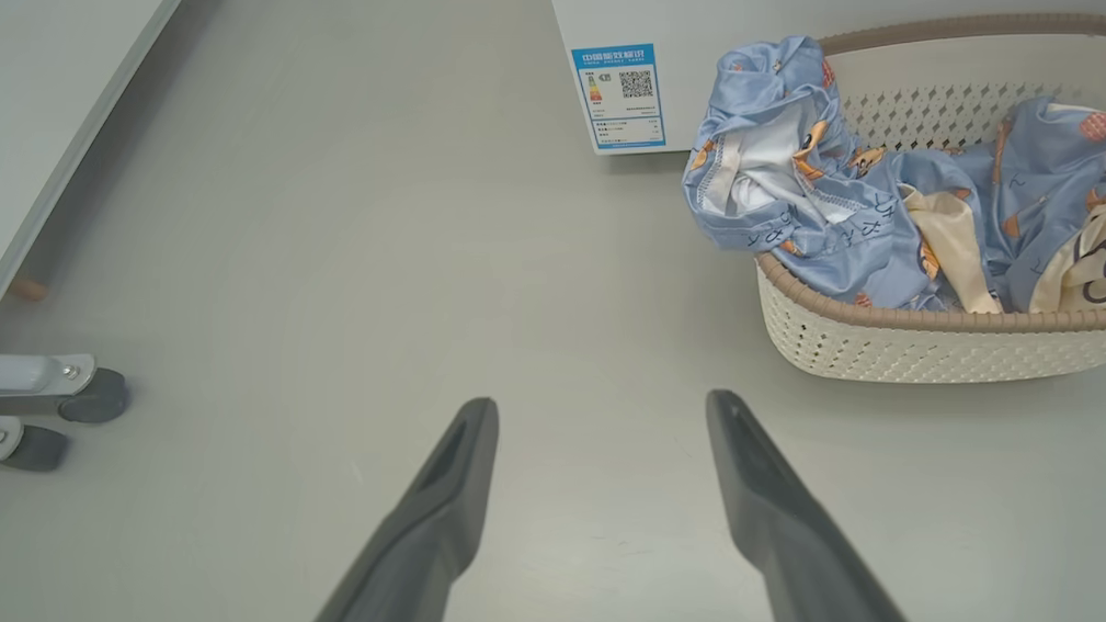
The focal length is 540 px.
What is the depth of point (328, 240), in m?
0.60
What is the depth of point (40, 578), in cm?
48.7
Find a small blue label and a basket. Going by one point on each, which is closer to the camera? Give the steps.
Small blue label: pixel (618, 78), depth ≈ 44.6 cm
Basket: pixel (979, 61), depth ≈ 37.0 cm
Compare the depths: 37.0 < 44.6
Answer: basket
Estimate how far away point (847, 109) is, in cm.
41.1
